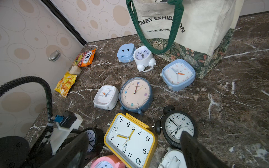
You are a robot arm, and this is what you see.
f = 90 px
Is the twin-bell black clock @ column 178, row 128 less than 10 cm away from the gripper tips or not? No
